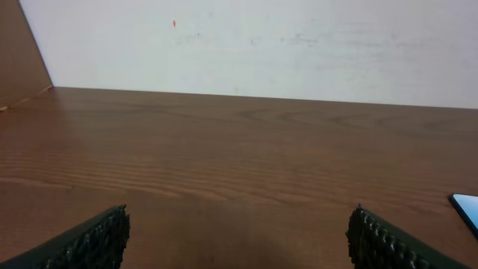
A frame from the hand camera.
end effector tip to the phone distance:
37.5 cm
